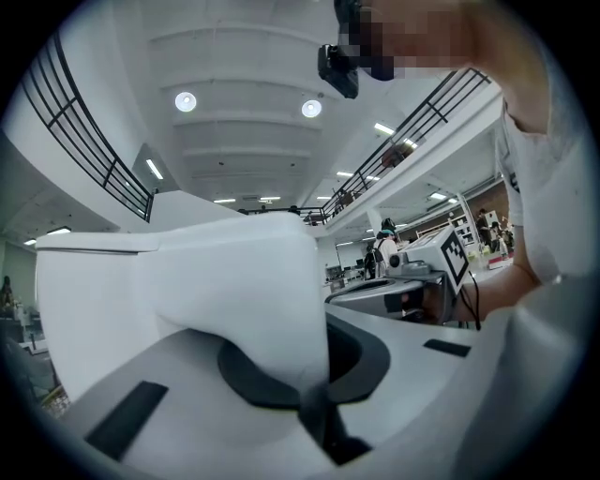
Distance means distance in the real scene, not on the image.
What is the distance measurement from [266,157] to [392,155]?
4.630 m

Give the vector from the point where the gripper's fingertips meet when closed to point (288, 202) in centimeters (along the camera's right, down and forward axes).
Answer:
(-67.9, -204.5, 818.7)

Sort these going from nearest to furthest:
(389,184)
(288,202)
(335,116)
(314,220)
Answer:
(389,184) < (335,116) < (314,220) < (288,202)

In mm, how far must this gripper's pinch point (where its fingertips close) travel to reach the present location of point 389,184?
3700

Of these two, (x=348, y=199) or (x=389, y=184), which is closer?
(x=389, y=184)

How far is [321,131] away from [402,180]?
12.318ft

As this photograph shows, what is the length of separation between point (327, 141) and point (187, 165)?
5735 mm

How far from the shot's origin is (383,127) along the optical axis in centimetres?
400.7

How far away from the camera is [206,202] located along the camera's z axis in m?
3.074

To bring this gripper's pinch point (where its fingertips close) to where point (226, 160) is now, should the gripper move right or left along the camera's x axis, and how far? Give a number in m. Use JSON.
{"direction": "left", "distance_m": 2.993}

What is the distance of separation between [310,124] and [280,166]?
2.258 meters

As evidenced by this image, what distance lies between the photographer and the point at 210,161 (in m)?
4.785

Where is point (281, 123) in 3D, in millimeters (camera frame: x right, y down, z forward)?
(-612, -3894, 4093)

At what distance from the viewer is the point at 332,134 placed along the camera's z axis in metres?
4.646

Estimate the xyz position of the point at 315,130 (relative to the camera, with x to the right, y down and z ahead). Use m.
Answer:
(0.600, -3.974, 4.588)

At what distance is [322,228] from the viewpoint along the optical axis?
548.3cm

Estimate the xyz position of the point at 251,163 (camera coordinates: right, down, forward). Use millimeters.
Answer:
(-2039, -3108, 5493)

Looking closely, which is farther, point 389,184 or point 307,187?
point 307,187

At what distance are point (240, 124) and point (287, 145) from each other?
1959 mm

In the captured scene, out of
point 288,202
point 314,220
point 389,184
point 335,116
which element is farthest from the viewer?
point 288,202

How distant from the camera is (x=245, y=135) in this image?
4233 millimetres

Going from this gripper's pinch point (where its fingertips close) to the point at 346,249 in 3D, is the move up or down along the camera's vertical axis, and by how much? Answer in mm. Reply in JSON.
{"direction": "down", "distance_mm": 685}

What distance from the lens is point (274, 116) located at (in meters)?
3.804

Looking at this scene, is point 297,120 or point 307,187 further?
point 307,187

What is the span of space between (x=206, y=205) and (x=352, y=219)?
410.1 centimetres

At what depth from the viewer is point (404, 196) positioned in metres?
3.142

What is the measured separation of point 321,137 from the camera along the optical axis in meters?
4.756
